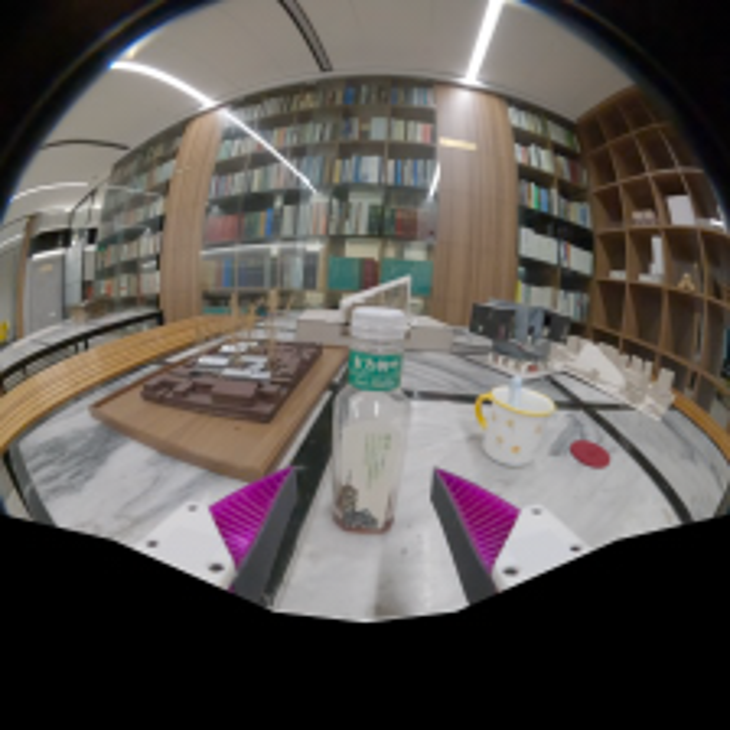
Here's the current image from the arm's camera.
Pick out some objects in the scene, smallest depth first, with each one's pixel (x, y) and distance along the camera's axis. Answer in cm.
1. clear plastic bottle: [373, 412], 20.9 cm
2. white mug: [513, 435], 33.8 cm
3. wooden board: [246, 451], 34.1 cm
4. red round coaster: [584, 451], 36.4 cm
5. brown architectural model: [255, 382], 44.6 cm
6. white architectural model: [526, 369], 77.1 cm
7. white architectural model: [330, 327], 92.5 cm
8. wooden bookshelf: [549, 158], 172.7 cm
9. book: [379, 125], 191.1 cm
10. wooden bookshelf: [321, 193], 217.8 cm

